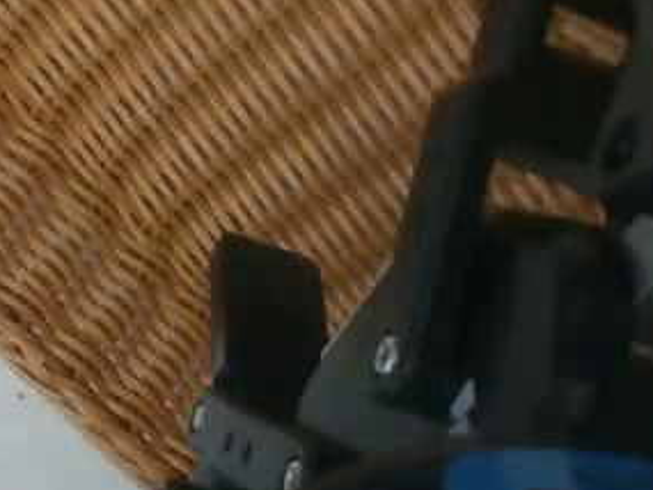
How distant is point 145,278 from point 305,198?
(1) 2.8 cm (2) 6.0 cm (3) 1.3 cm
2
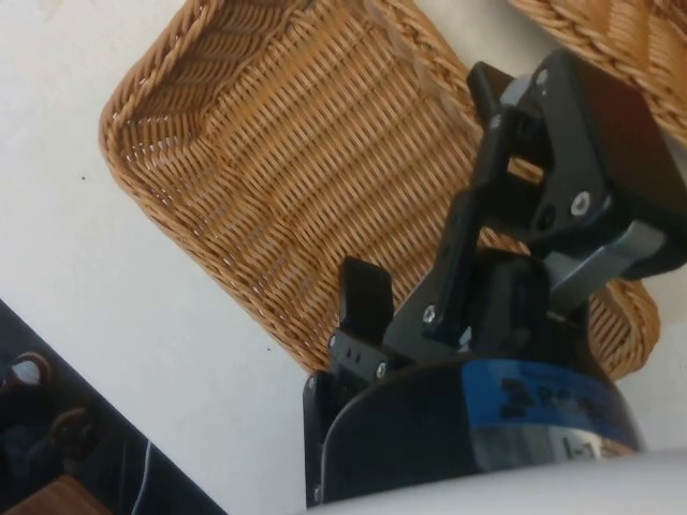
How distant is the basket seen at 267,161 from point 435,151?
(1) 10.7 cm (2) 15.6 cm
1
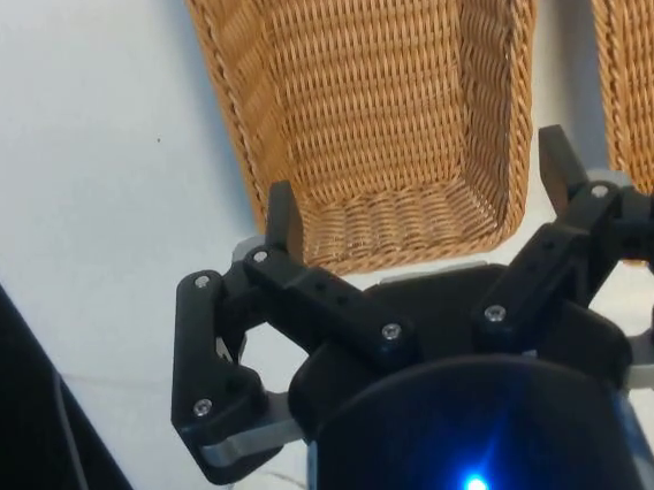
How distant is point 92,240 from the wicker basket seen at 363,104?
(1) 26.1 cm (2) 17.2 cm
1
